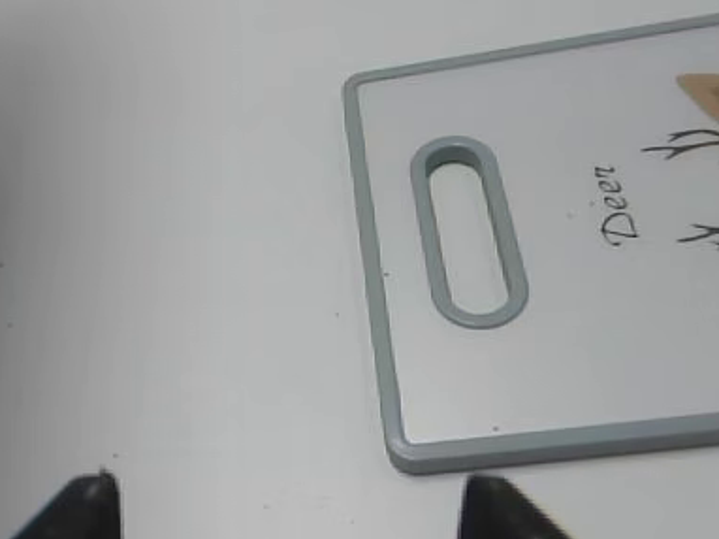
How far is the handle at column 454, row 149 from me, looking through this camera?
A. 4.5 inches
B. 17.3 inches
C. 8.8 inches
B

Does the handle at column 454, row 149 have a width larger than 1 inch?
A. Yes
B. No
A

